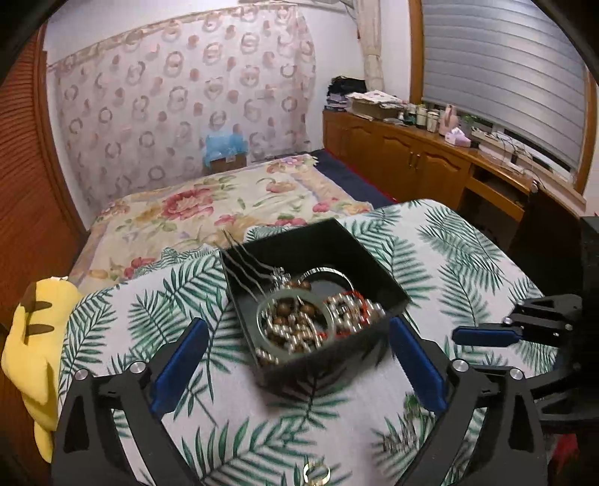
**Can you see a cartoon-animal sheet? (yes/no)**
no

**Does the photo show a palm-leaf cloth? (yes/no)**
yes

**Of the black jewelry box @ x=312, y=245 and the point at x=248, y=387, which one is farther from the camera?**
the black jewelry box @ x=312, y=245

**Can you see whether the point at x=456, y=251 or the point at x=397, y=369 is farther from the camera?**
the point at x=456, y=251

